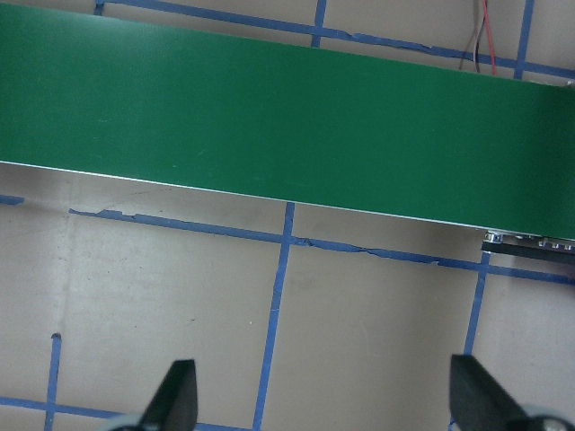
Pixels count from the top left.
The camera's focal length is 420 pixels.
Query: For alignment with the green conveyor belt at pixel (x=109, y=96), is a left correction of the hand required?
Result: yes
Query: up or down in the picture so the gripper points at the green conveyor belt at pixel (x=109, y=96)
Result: up
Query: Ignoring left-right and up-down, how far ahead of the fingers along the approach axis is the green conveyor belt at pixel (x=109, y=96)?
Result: 25.8 cm
